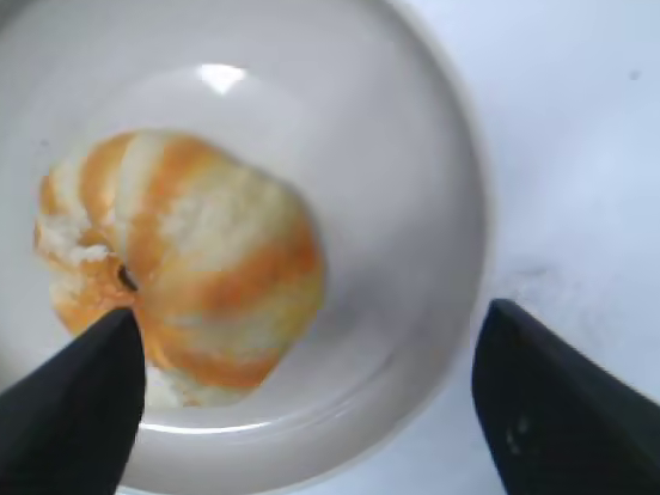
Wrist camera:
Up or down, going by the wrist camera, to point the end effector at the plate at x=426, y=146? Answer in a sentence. To point right at the plate at x=426, y=146, the image-frame shift for the gripper is up.
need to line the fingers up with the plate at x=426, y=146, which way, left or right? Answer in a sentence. The lateral correction needed for the plate at x=426, y=146 is to the right.
